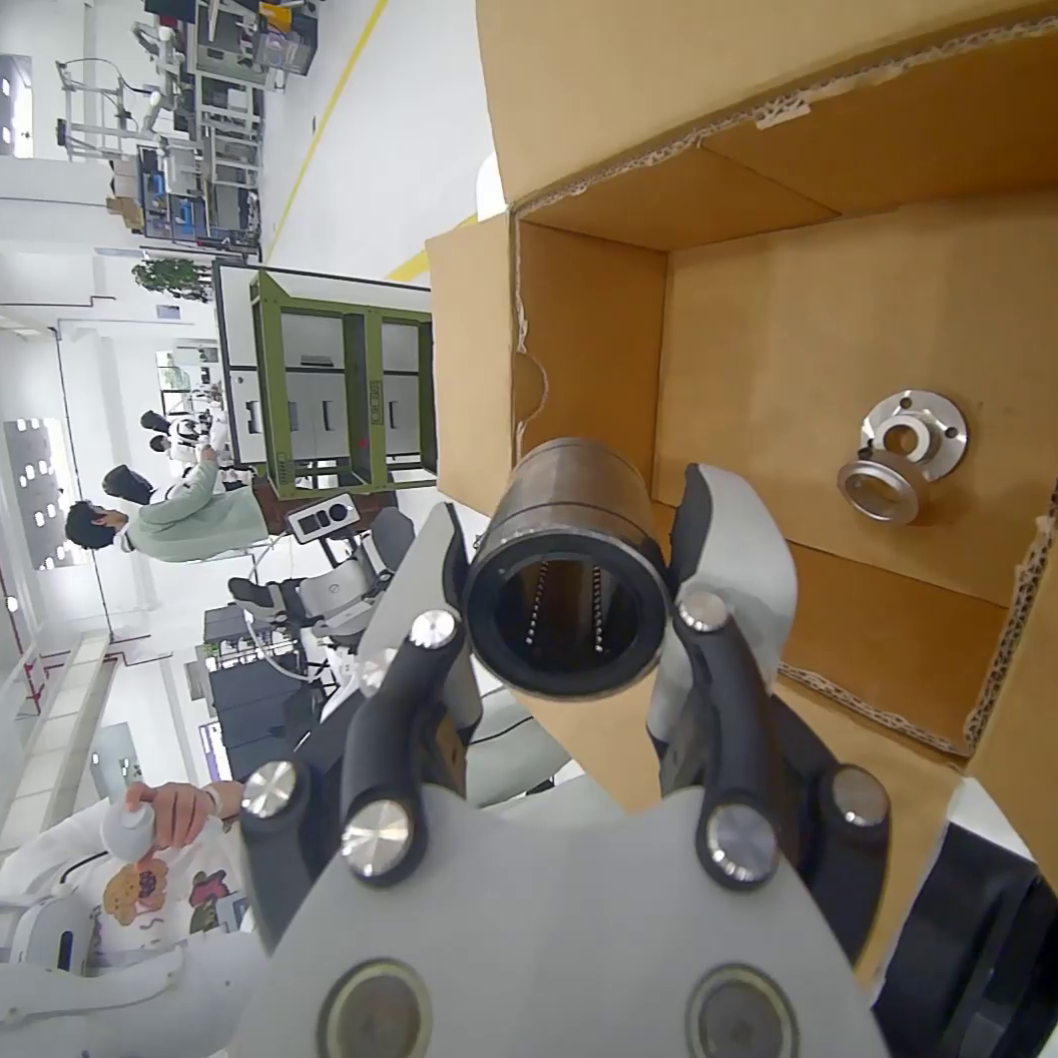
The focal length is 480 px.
the small silver flange at column 923, row 417 end-to-end length: 5.7 centimetres.
grip width for the small silver flange at column 923, row 417: 4.0 centimetres.
viewer distance to the small silver flange at column 923, row 417: 27.1 centimetres.
